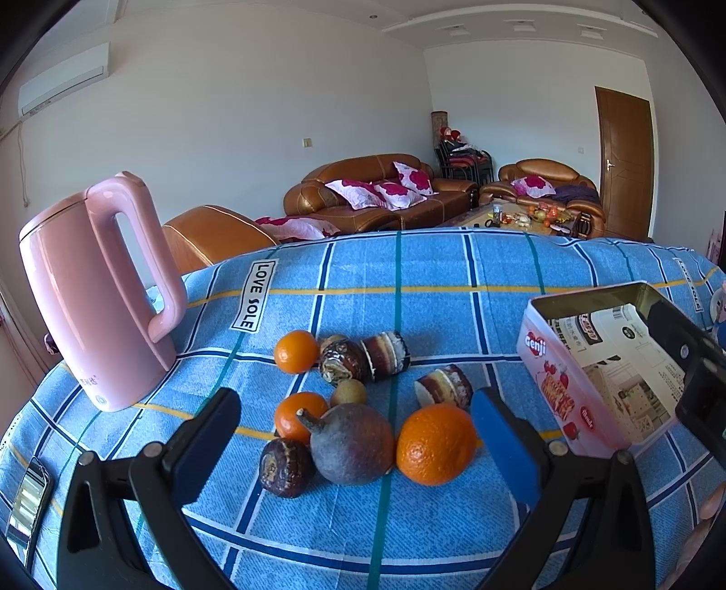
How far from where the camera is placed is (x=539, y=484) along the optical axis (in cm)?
5.1

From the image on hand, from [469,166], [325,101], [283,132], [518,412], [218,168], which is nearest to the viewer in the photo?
[518,412]

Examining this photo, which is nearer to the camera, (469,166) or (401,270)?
(401,270)

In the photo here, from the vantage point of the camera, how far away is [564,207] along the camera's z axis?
2.219 m

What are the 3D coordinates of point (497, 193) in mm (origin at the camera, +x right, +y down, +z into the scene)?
(1697, -1398, 2790)

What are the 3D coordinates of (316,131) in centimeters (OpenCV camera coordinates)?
(-38.3, -178.6, 234.2)

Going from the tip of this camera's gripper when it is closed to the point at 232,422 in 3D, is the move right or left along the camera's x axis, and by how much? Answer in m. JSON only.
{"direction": "left", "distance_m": 0.045}

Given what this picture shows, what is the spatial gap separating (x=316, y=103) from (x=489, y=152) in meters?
2.660

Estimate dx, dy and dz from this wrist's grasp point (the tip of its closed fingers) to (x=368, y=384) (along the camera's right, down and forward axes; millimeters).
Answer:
(11, 24, 84)

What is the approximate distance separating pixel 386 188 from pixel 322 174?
610 millimetres

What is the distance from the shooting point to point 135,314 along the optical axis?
21.7 cm

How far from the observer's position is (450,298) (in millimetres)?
266

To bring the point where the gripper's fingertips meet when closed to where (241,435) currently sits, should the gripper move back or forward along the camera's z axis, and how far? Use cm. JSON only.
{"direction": "forward", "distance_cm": 4.8}

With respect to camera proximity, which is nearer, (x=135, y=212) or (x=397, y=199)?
(x=135, y=212)

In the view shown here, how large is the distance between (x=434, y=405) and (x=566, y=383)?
0.097 m

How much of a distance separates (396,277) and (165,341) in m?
0.269

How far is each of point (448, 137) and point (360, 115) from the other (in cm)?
147.8

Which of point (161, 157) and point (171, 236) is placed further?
point (161, 157)

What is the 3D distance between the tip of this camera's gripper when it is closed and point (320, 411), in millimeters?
57

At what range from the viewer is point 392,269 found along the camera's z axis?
0.950 feet

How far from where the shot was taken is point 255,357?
254mm

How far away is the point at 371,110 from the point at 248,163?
1.752m

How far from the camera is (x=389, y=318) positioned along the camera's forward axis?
26.4 centimetres

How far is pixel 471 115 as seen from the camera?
318.6 cm

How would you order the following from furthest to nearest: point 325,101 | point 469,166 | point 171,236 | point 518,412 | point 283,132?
point 469,166
point 325,101
point 283,132
point 171,236
point 518,412

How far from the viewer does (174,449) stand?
6.0 cm

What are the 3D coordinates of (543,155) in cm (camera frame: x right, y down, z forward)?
(265.8, -217.9, 277.6)
